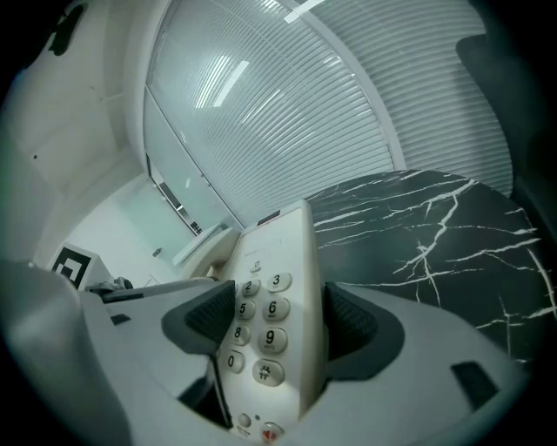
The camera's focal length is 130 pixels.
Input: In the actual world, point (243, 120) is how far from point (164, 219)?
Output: About 2531 mm
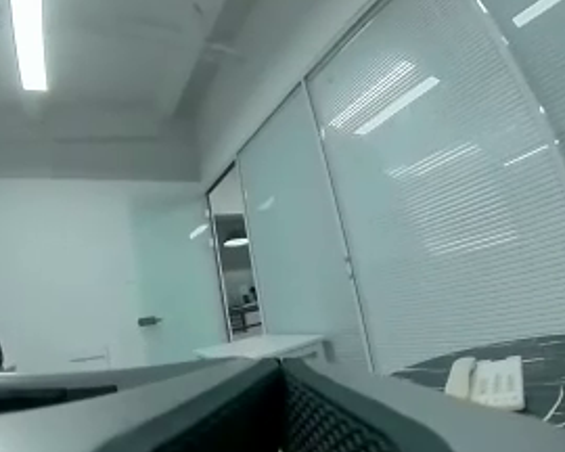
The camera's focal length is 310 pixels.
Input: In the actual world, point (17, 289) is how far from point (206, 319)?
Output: About 1808 mm
